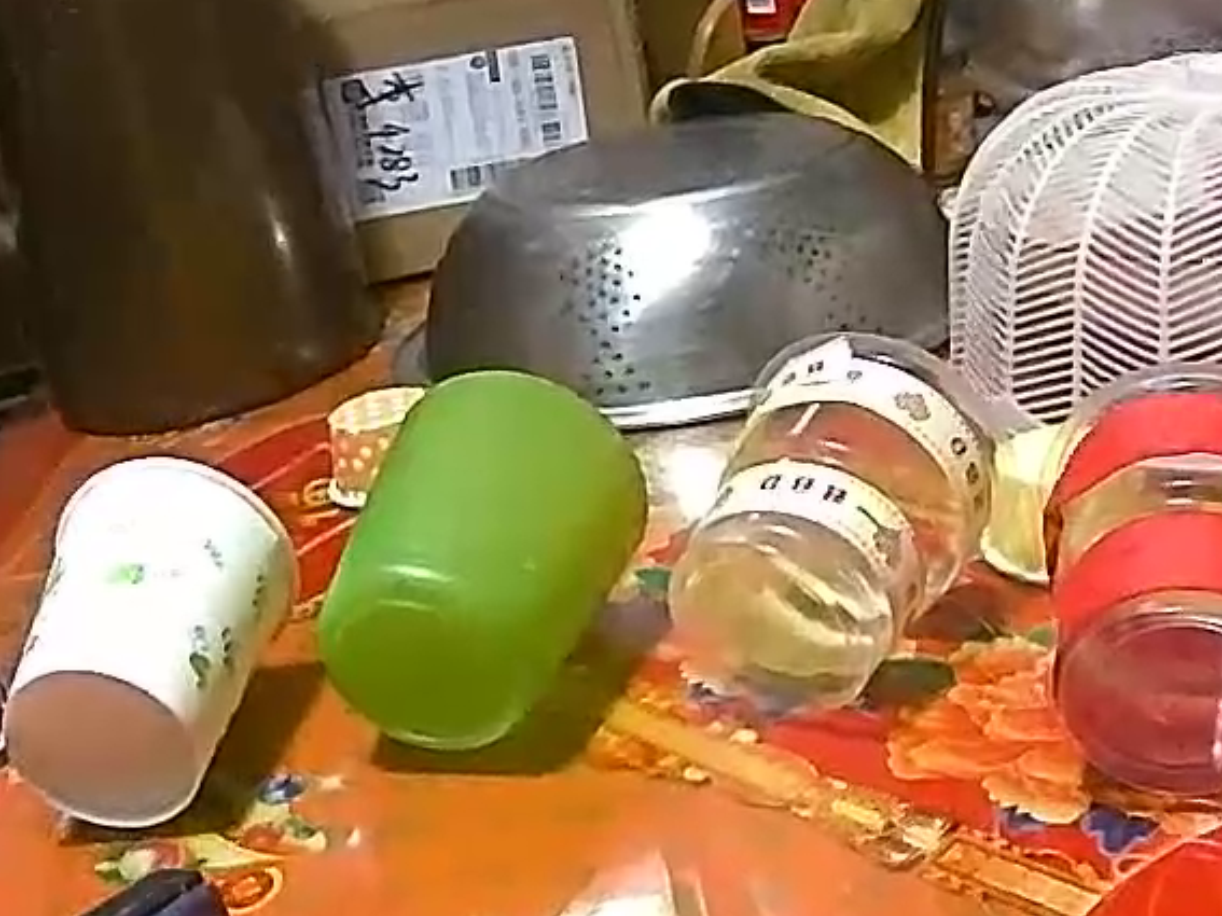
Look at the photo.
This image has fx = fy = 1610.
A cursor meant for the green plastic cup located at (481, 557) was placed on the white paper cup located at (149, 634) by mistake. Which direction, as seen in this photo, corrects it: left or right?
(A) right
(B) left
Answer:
(A)
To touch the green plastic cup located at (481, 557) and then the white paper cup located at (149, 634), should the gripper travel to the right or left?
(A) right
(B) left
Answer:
(B)
